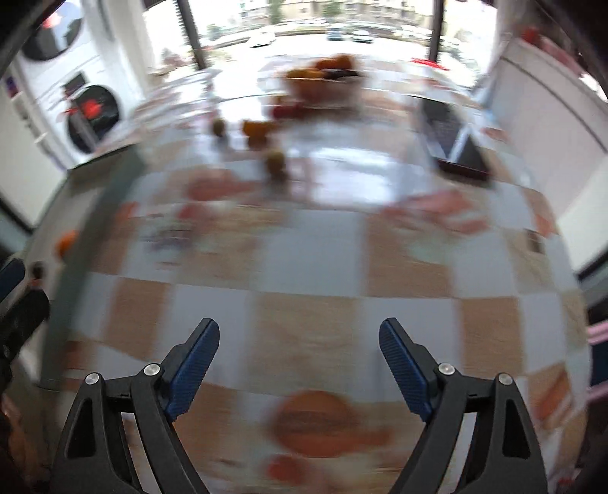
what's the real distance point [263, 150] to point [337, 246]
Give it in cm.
12.7
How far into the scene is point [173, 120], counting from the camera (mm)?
285
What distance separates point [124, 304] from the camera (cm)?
14.8
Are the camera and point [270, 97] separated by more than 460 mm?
no
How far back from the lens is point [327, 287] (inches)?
5.5
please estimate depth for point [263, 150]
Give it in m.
0.208
